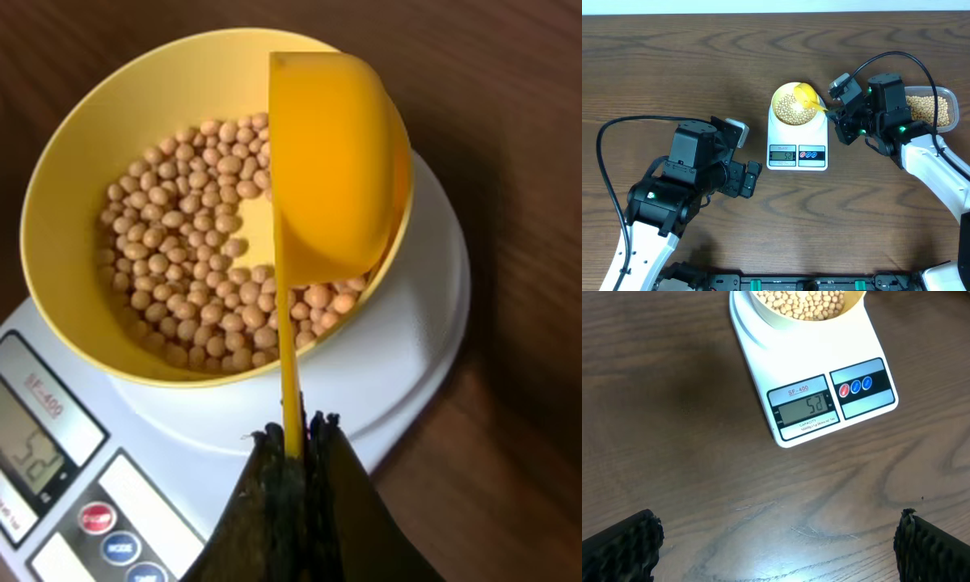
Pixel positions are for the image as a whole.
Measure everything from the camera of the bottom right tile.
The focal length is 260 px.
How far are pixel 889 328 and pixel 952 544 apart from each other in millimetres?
320

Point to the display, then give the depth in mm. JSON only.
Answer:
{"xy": [803, 408], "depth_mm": 276}

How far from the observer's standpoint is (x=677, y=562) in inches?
9.99

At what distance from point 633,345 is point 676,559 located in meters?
0.224

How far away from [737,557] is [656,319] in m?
0.267

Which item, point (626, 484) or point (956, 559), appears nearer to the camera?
point (956, 559)

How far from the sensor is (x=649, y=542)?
0.310 feet

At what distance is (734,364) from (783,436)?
0.324 feet

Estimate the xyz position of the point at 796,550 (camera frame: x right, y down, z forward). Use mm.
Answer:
(22, 118, 270)

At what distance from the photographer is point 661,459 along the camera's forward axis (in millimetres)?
267

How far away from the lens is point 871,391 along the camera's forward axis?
0.953 feet

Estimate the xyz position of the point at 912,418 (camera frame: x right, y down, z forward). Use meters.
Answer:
(0.166, -0.022, 0.313)

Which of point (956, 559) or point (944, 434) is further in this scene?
point (944, 434)

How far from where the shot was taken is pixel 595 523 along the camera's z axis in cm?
25.0

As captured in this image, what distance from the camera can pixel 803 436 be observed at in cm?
27.5

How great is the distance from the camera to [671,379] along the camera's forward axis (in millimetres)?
281

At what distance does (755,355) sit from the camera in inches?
10.73

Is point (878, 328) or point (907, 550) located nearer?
point (907, 550)
